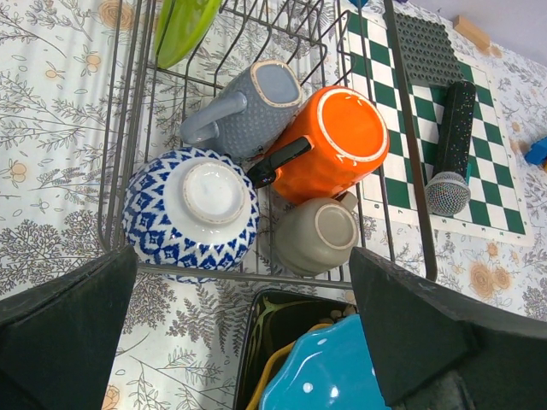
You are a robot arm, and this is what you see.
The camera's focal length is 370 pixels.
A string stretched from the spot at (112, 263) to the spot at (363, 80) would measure 472 mm.
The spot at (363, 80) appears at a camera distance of 515 mm.
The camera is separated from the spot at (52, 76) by 319 mm.
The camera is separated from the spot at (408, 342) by 98 mm.
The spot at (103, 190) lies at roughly 307 mm from the camera.
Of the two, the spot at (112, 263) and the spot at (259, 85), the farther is the spot at (259, 85).
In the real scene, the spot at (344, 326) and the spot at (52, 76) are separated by 333 mm, point to point.
